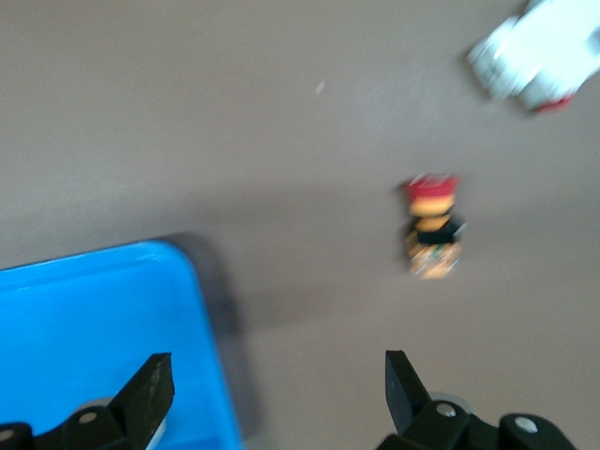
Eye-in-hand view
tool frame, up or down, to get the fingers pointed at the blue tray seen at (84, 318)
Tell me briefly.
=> It's down.
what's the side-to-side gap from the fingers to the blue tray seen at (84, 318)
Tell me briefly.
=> 7.8 inches left, more or less.
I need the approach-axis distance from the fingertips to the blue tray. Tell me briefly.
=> Approx. 7.1 inches.
